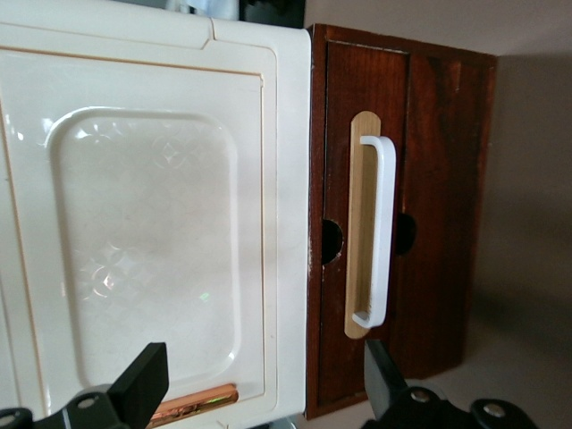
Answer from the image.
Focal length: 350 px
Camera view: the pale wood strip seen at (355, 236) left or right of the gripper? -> With respect to the fingers, the pale wood strip seen at (355, 236) is located on the right.
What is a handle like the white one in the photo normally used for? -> Gripping and pulling something
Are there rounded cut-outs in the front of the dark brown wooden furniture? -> Yes, the dark brown wood has rounded cut-outs.
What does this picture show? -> A sideways view of a glossy white panel next to a dark brown wooden unit, with a white handle on a pale wood strip in front of the wood and black gripper fingers at the bottom edge.
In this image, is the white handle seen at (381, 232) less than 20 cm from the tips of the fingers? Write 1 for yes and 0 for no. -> 1
